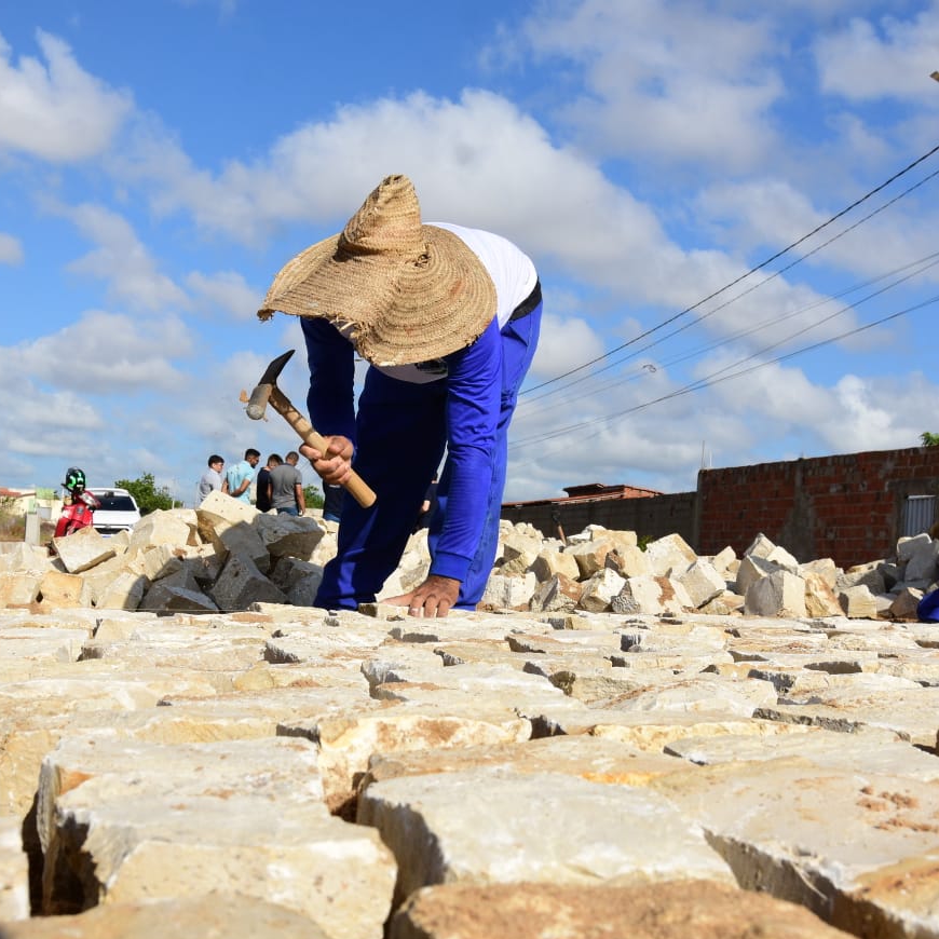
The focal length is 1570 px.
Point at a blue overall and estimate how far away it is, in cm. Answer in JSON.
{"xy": [414, 457], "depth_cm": 421.0}
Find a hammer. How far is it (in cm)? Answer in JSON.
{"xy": [297, 421], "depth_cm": 373.7}
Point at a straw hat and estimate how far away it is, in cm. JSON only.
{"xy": [391, 282], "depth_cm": 356.8}
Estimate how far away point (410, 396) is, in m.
4.109
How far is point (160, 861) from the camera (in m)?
1.740
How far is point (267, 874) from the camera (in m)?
1.743
